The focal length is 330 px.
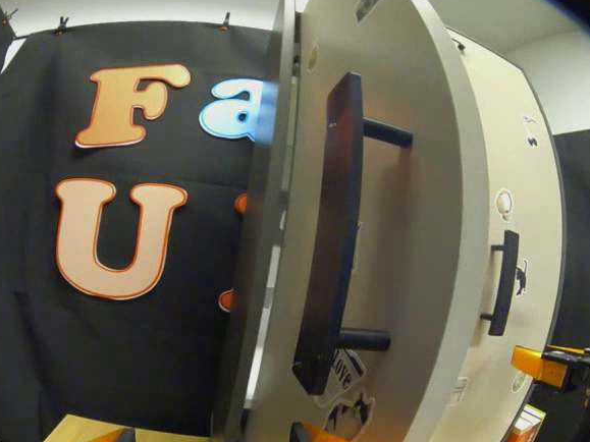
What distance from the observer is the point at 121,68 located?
0.76 m

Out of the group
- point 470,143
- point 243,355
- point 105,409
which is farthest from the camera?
point 105,409

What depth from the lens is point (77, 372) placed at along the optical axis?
1.920 ft

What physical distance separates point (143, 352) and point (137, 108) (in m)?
0.71

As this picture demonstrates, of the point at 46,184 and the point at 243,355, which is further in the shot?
the point at 46,184

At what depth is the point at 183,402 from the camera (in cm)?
65.2

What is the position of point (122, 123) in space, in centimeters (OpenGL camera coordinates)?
(-40.9, 30.3, -71.5)

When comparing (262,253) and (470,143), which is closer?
(470,143)

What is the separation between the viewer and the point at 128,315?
64.6cm

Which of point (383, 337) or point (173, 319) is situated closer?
point (383, 337)

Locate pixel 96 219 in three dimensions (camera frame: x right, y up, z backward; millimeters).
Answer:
(-451, 21, -653)

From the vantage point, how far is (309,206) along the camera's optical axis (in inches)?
11.15

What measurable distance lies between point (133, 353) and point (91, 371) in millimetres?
133

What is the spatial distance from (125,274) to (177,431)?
19.48 inches

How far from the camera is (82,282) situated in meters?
0.62

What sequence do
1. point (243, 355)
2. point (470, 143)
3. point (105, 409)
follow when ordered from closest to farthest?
point (470, 143)
point (243, 355)
point (105, 409)

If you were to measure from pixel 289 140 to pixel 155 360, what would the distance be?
0.64 metres

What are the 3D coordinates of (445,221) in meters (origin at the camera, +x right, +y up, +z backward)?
(0.058, 0.003, -0.116)

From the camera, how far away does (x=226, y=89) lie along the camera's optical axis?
820mm

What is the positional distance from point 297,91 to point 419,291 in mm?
330

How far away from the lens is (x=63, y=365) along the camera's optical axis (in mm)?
576

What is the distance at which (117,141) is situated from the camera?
70.1 centimetres
